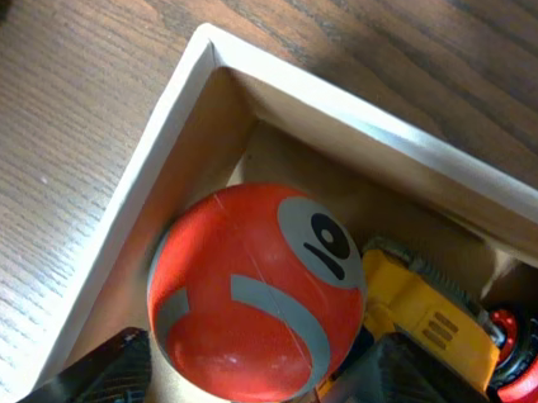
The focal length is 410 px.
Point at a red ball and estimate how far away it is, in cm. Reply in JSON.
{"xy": [256, 281], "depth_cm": 9.4}
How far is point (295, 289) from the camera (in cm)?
9.5
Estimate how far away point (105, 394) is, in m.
0.070
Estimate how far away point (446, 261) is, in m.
0.169
